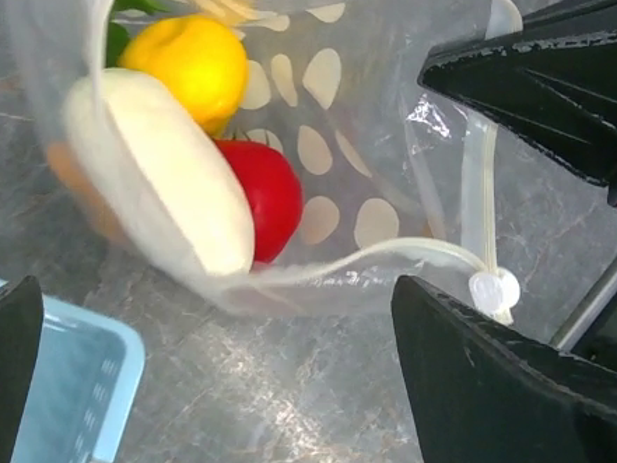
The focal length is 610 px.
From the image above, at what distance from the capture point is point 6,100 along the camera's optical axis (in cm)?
36.5

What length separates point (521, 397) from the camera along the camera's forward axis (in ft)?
0.299

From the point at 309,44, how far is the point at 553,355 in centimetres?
23.1

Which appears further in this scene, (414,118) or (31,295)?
(414,118)

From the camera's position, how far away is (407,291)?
0.142 meters

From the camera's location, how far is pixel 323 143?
31.3 centimetres

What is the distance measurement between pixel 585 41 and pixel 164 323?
0.916ft

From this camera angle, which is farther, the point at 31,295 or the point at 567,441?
the point at 31,295

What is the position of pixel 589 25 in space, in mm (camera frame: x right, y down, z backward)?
(91, -67, -209)

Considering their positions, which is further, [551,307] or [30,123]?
[551,307]

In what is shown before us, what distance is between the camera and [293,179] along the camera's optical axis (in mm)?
316

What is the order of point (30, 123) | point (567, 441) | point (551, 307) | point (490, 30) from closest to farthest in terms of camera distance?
point (567, 441), point (490, 30), point (30, 123), point (551, 307)

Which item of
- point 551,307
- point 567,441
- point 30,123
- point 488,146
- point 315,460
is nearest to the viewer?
point 567,441

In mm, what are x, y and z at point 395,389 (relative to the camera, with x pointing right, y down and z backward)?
(58, 109, -434)

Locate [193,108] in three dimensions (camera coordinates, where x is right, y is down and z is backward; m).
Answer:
(-0.061, -0.065, -0.312)

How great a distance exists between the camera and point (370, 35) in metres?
0.269

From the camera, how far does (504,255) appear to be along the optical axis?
0.487 metres

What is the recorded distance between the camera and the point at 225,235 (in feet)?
0.862

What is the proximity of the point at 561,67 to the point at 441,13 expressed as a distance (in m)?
0.049

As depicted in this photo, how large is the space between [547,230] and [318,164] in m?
0.264

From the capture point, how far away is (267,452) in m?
0.393

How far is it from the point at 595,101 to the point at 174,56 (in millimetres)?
196

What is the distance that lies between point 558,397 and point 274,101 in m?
0.276
